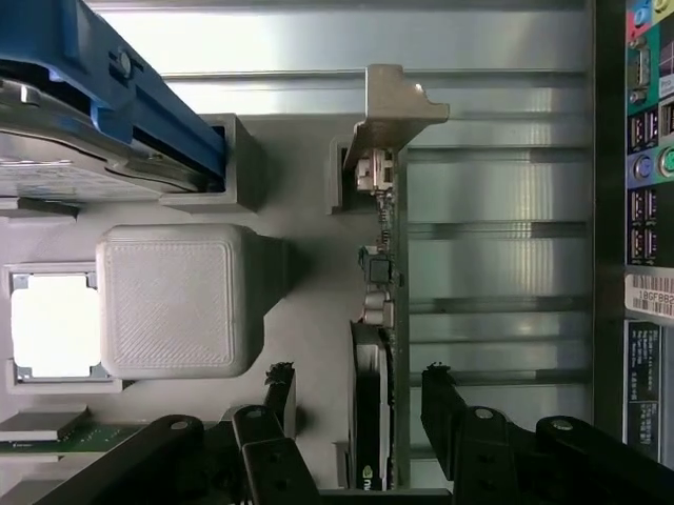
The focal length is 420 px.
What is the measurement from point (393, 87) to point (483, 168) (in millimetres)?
140

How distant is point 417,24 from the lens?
0.21 meters

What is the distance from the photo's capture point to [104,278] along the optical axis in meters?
0.07

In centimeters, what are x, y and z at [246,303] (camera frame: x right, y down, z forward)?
(-1.6, 0.8, 7.7)

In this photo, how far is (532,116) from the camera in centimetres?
21.4

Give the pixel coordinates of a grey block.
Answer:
[173, 299]

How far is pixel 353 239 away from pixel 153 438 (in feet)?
0.46

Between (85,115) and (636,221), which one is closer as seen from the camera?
(85,115)

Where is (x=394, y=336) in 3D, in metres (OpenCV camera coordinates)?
(0.020, 0.026, 0.139)

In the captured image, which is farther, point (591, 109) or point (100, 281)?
point (591, 109)

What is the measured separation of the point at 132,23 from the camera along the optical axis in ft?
0.71

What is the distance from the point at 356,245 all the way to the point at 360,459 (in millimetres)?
104

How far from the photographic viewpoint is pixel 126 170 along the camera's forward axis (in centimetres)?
12.5

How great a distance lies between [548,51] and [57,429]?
306 mm

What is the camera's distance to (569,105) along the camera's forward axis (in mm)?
213

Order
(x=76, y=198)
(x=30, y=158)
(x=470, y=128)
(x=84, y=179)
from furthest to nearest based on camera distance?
(x=470, y=128)
(x=76, y=198)
(x=84, y=179)
(x=30, y=158)

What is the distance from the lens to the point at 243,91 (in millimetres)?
217

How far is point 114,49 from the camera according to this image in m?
0.09

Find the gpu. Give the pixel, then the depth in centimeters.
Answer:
[381,285], 14.7 centimeters
